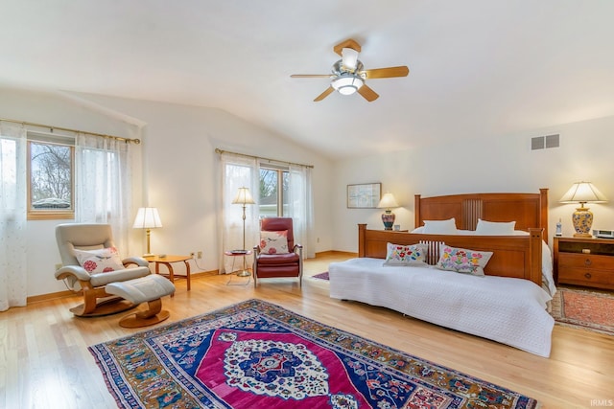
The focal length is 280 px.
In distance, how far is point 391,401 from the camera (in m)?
1.72

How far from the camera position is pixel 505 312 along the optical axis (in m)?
2.41

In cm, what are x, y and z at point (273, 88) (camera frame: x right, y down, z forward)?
(-48, -168, 406)

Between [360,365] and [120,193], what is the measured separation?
406cm

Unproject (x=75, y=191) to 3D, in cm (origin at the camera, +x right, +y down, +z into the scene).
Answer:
(-319, -18, 387)

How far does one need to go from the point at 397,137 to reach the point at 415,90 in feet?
5.34

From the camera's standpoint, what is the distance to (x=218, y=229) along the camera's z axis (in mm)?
5090

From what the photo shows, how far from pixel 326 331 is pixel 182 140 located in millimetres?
3806

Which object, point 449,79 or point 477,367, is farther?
point 449,79

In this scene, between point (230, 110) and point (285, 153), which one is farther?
point (285, 153)

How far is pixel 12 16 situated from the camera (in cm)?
219

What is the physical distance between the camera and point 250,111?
505 cm

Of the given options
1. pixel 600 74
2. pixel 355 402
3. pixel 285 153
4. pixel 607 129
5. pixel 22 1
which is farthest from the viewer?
pixel 285 153

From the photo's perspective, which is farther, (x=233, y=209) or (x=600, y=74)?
(x=233, y=209)

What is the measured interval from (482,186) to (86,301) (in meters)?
6.03

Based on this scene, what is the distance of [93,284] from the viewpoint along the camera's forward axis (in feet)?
9.98

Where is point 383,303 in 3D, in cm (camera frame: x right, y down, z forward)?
(87, 112, 319)

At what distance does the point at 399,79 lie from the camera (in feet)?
11.9

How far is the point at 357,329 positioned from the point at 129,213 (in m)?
3.73

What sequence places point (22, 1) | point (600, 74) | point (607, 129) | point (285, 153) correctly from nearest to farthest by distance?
point (22, 1)
point (600, 74)
point (607, 129)
point (285, 153)

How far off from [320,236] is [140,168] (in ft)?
13.8

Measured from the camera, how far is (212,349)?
7.76ft

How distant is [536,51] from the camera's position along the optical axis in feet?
9.53
